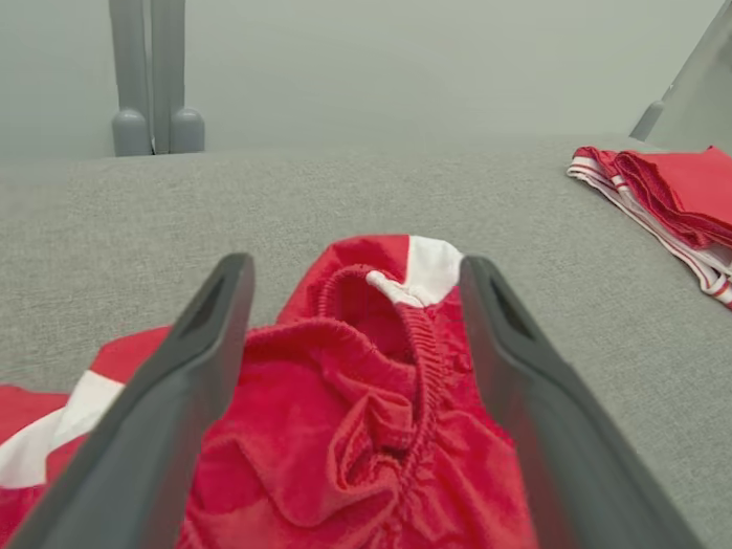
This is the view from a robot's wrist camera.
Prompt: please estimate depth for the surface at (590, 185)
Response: 0.462 meters

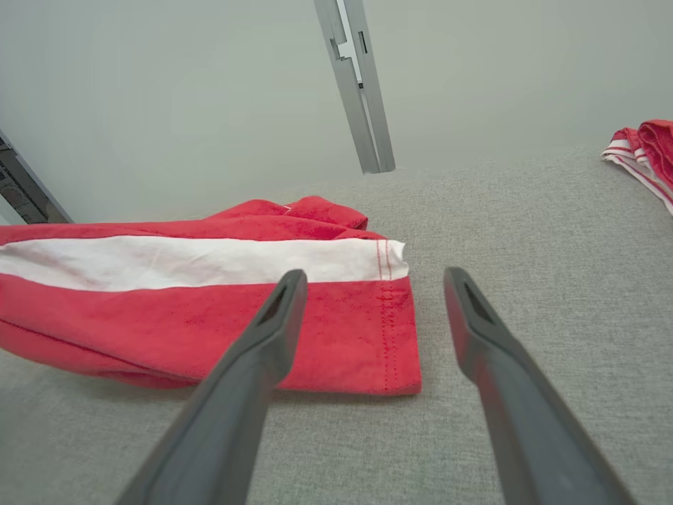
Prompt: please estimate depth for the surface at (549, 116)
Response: 0.593 meters

